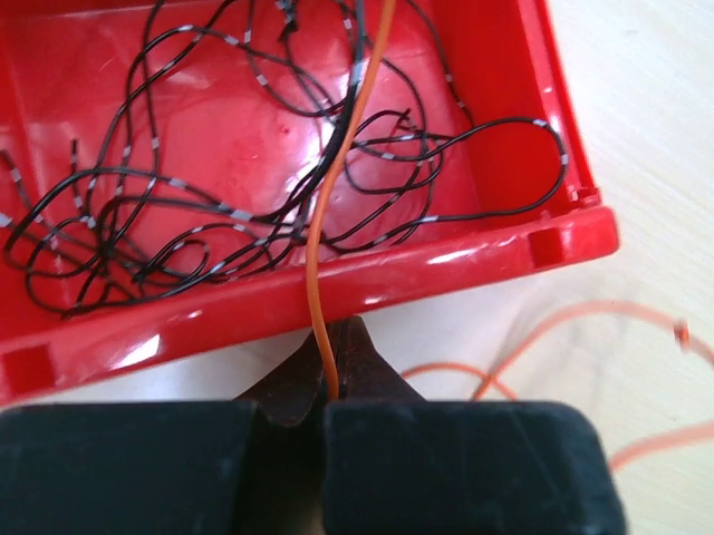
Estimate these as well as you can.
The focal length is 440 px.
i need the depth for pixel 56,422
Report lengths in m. Around 0.033m.
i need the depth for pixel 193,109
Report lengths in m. Around 0.141m.
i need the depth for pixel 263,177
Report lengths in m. Around 0.145m.
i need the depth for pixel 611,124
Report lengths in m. Around 0.176m.
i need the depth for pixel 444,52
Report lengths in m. Around 0.156m.
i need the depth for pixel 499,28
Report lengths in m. Around 0.128m.
